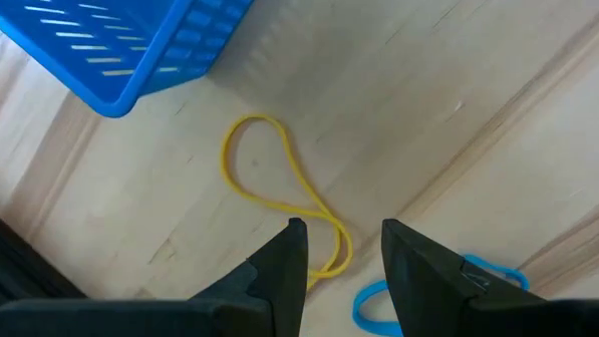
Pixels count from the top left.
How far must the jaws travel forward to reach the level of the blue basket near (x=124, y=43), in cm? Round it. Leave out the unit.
5
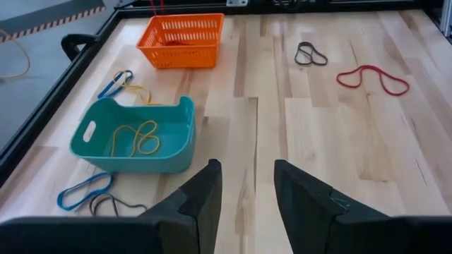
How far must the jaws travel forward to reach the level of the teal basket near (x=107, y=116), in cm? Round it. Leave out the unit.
23
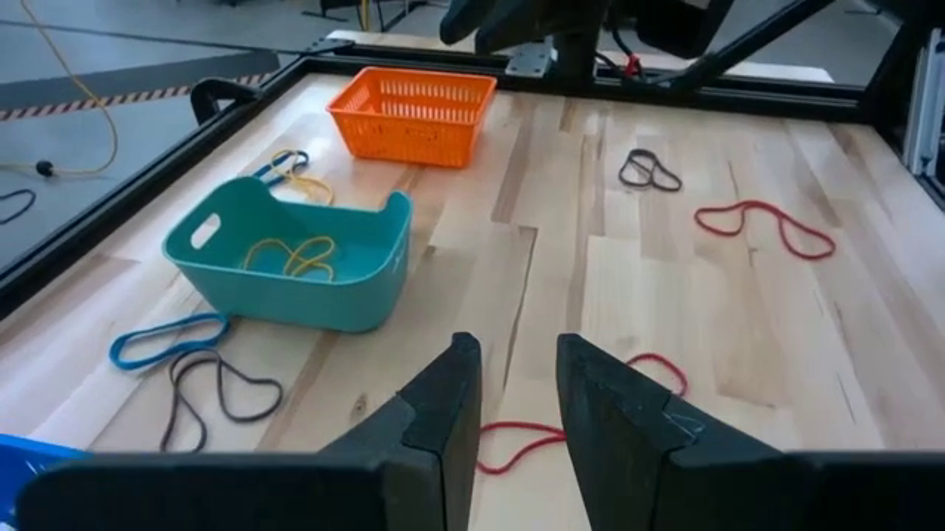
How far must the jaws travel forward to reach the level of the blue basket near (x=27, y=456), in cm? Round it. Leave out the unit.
7
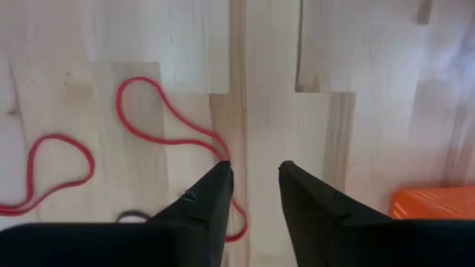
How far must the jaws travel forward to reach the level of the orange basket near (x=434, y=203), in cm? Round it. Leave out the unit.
4
